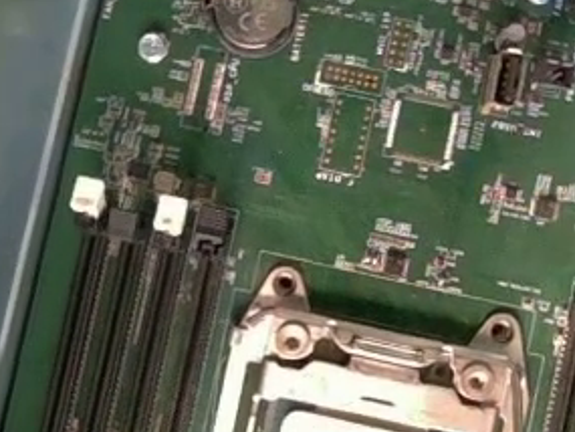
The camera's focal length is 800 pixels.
Judging from the image, how far is the spot at pixel x=13, y=65 from the spot at pixel x=495, y=305 (cm)?
12.9
For this image, determine the depth of the spot at pixel x=87, y=93. I need it in cm.
20.8
For this image, determine the depth of the spot at pixel x=392, y=89. I need it in cm.
20.3
Verify: the spot at pixel x=495, y=305 has smaller depth from the camera than the spot at pixel x=13, y=65. Return a boolean.
False
